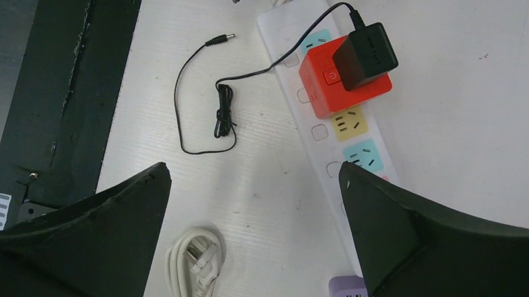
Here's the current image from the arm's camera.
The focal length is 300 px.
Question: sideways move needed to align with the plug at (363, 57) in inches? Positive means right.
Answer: +3.0

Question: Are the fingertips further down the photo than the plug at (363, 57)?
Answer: Yes

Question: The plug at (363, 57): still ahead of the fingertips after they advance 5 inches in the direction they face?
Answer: No

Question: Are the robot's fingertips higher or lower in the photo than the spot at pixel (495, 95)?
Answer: Lower

